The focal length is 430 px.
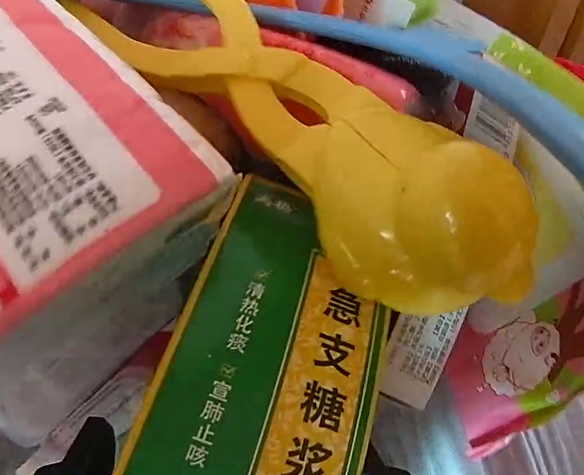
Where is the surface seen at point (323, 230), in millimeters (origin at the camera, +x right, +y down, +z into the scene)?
(7, -2, 100)

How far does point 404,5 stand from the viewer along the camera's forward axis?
0.252 metres

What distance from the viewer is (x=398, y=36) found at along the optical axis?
0.388 ft

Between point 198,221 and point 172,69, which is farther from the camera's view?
point 172,69

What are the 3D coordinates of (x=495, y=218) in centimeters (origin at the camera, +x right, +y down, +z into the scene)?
(3.8, -0.5, 7.3)

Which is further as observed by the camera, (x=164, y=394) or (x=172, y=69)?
(x=172, y=69)

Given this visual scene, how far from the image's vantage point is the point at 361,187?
9.1 cm

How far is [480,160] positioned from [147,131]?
71mm

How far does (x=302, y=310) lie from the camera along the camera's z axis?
3.97 inches

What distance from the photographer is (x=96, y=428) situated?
0.289ft

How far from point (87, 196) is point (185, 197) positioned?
21 millimetres

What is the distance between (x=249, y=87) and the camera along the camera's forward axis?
0.120 m

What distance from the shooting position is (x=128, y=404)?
12.5 cm

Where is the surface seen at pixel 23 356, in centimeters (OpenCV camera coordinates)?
(-6.0, 2.5, 7.9)

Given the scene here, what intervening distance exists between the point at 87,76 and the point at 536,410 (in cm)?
15.8

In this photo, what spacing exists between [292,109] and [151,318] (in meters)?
0.077

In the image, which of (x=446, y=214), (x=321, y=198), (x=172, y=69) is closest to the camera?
(x=446, y=214)

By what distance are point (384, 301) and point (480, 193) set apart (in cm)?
3.4

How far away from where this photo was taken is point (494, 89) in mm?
91

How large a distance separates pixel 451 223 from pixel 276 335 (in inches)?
1.82

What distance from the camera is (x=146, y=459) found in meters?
0.071

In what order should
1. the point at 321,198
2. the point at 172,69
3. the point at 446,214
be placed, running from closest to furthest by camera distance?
the point at 446,214
the point at 321,198
the point at 172,69

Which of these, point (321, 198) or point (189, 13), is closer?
point (321, 198)
